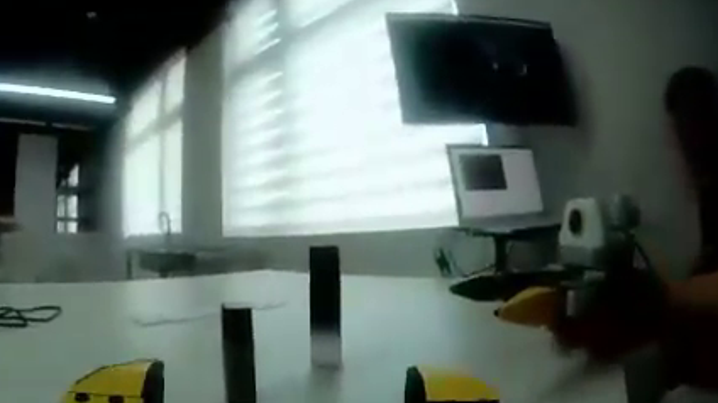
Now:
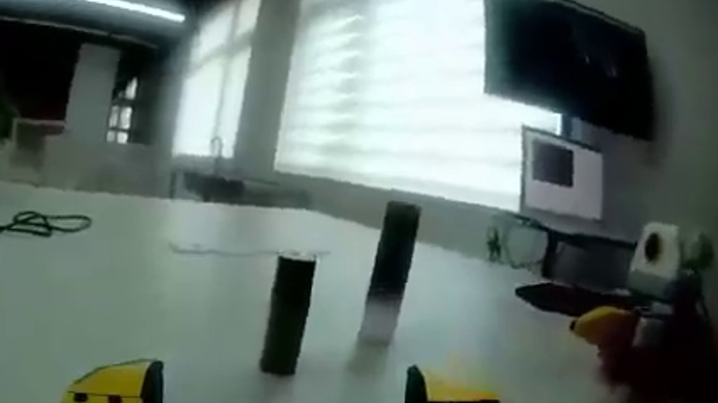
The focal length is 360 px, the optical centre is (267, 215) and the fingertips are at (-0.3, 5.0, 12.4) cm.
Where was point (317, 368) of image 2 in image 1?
[275, 395]
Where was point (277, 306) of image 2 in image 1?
[228, 349]
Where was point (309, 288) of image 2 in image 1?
[250, 330]
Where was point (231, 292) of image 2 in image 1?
[195, 350]
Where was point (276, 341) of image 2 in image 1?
[234, 377]
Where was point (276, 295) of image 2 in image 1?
[226, 340]
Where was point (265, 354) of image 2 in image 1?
[227, 391]
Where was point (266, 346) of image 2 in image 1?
[226, 383]
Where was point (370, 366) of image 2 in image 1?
[326, 388]
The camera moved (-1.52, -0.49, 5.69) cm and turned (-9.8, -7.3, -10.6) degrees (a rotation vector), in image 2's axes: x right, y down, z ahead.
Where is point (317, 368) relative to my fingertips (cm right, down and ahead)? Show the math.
Same point in image 1: (275, 395)
Lens distortion: too large to triangulate
Estimated depth ≈ 24.1 cm
Right of the camera ≈ 3.6 cm
Down from the camera ≈ 11.0 cm
Offset = (right, down, depth) - fingertips = (3.6, 11.0, 24.1) - (-0.3, 5.0, 12.4) = (3.9, 6.0, 11.7) cm
Between the fingers? no
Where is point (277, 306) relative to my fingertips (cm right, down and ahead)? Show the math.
Same point in image 1: (228, 349)
Lens distortion: too large to triangulate
Estimated depth ≈ 21.4 cm
Right of the camera ≈ 0.6 cm
Down from the camera ≈ 5.6 cm
Offset = (right, down, depth) - fingertips = (0.6, 5.6, 21.4) - (-0.3, 5.0, 12.4) = (0.9, 0.6, 9.0) cm
Between the fingers? no
